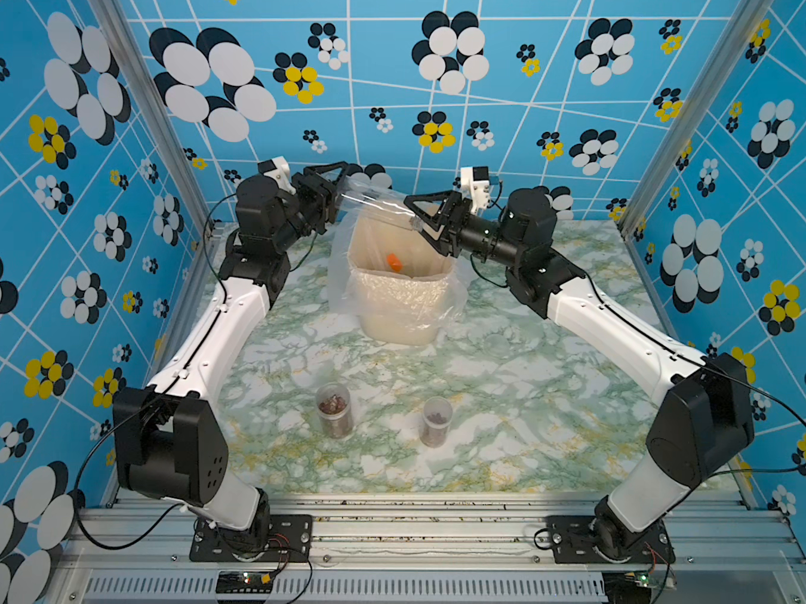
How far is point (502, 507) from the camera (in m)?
0.805
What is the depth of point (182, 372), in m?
0.464
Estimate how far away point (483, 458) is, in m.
0.841
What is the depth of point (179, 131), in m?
1.038
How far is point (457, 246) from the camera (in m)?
0.691
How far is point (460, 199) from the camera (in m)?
0.667
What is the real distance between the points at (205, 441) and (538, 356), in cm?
74.2
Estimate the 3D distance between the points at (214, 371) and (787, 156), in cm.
98.6
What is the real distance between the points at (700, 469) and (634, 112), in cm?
82.1
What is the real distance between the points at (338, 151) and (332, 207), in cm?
42.8
